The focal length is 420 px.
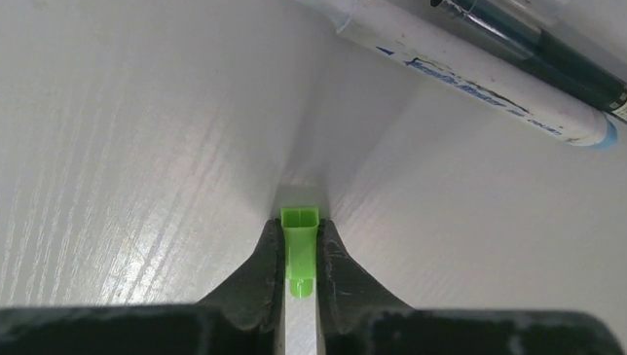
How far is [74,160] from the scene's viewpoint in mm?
132

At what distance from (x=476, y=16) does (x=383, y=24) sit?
0.084 feet

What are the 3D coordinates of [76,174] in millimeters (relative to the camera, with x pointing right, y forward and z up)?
(-78, 135, 1)

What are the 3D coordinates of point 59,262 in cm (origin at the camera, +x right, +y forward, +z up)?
(-9.5, 15.4, -3.2)

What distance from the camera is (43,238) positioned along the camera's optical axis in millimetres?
148

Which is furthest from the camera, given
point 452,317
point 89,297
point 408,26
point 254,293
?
point 89,297

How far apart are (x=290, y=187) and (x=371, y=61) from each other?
0.049 meters

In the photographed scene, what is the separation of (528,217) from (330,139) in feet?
0.270

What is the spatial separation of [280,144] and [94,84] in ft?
0.187

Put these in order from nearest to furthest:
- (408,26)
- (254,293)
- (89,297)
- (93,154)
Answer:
(254,293), (408,26), (93,154), (89,297)

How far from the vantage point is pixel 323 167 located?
0.139 m

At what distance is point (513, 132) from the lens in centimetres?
13.7

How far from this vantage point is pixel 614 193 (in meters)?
0.153

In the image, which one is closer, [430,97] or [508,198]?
[430,97]

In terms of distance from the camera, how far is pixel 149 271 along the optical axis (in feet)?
0.523

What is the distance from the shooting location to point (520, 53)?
0.116m

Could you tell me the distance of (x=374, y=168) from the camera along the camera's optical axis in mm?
140

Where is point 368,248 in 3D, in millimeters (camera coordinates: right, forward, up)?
(21, 159, -27)

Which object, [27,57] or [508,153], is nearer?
[27,57]

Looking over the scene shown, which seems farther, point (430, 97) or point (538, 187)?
point (538, 187)

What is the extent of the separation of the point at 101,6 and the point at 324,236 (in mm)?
88

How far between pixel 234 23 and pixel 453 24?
0.060m

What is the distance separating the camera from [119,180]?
137mm
